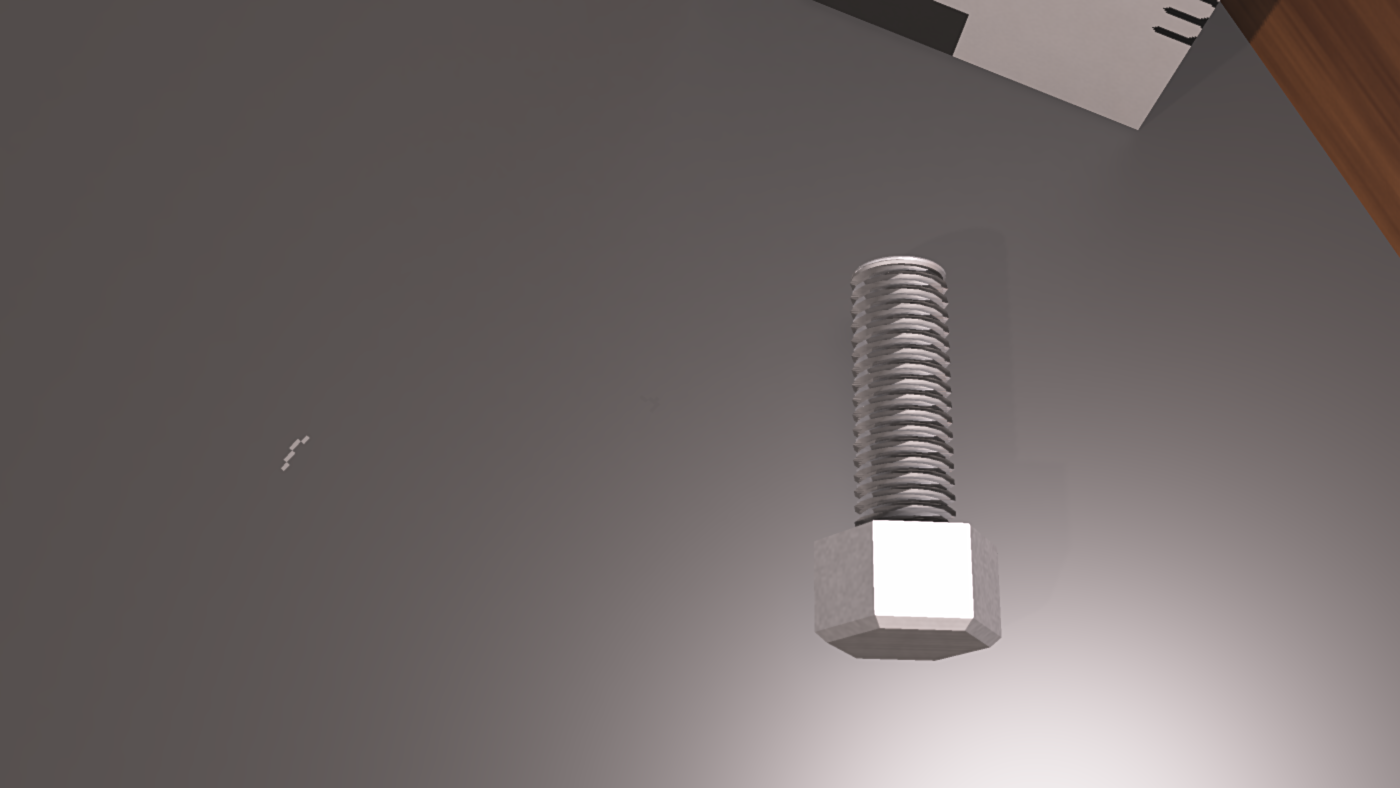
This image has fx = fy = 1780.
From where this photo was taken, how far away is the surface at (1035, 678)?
approx. 28.3 centimetres
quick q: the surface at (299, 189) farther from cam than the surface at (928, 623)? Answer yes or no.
yes
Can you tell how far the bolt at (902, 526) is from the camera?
approx. 26.3 centimetres
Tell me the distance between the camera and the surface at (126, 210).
approx. 29.9 centimetres
